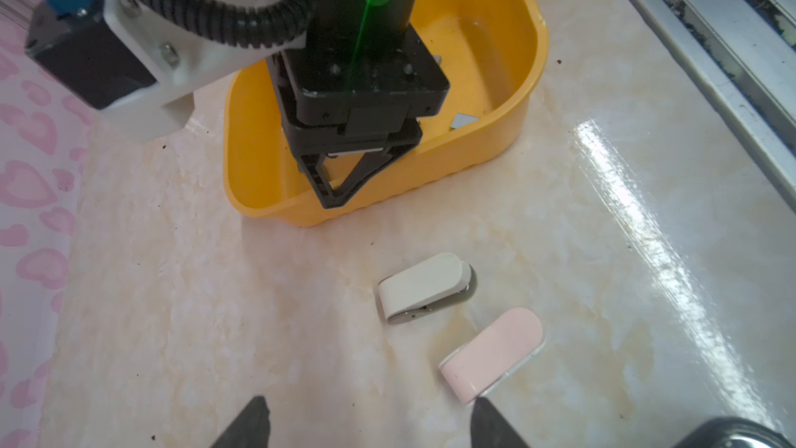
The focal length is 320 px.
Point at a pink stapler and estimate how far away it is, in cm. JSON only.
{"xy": [492, 352], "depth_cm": 17.1}
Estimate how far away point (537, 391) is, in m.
0.187
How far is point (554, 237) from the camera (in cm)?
20.5
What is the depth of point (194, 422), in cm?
29.0
